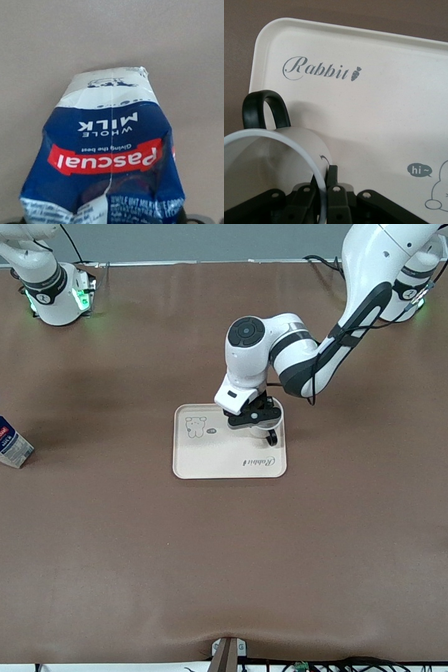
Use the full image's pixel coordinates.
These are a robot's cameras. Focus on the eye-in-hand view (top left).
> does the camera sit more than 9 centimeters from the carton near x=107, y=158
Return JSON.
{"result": true}
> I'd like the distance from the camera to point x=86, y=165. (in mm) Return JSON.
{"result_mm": 131}
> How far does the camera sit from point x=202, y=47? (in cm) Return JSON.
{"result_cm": 29}
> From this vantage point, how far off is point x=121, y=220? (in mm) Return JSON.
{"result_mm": 115}
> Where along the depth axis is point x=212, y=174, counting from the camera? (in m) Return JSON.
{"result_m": 0.33}
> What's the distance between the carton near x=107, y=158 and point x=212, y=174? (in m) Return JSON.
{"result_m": 0.23}
